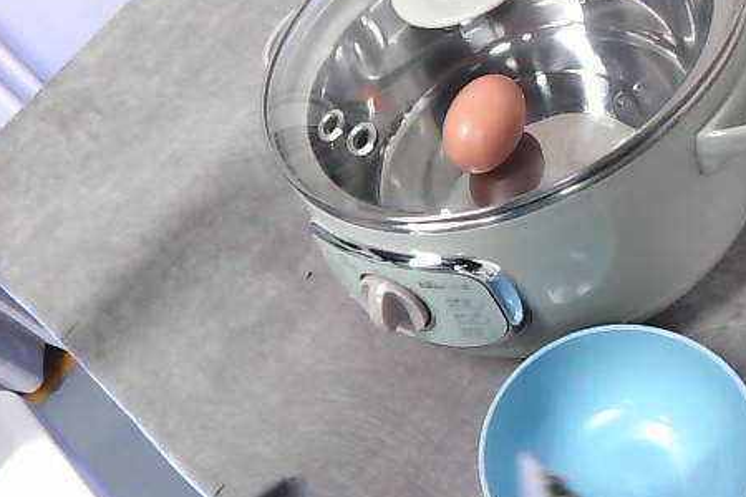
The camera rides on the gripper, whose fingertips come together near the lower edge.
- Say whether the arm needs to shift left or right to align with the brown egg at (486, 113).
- right
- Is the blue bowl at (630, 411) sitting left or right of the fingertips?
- right
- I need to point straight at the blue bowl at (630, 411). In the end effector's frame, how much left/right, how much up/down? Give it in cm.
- 10.3cm right, 9.0cm down
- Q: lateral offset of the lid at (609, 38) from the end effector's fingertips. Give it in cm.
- 10.6cm right
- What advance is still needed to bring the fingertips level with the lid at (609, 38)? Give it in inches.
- 13.4in
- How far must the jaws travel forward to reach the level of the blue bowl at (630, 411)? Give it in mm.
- 215mm
